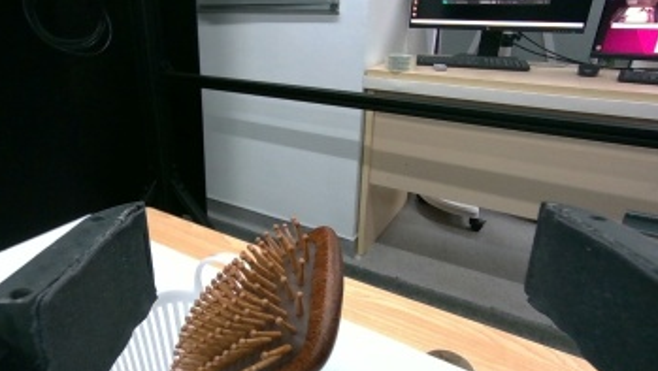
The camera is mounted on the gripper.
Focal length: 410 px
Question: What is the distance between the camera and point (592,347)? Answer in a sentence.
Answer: Point (592,347) appears at a camera distance of 0.08 m.

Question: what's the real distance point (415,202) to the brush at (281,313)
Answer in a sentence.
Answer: The segment joining point (415,202) and the brush at (281,313) has a length of 2.00 m.

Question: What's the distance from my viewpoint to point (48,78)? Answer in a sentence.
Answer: Point (48,78) appears at a camera distance of 1.29 m.

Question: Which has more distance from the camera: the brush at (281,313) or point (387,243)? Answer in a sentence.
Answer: Depth comparison of point (387,243) and the brush at (281,313): the farther is point (387,243).

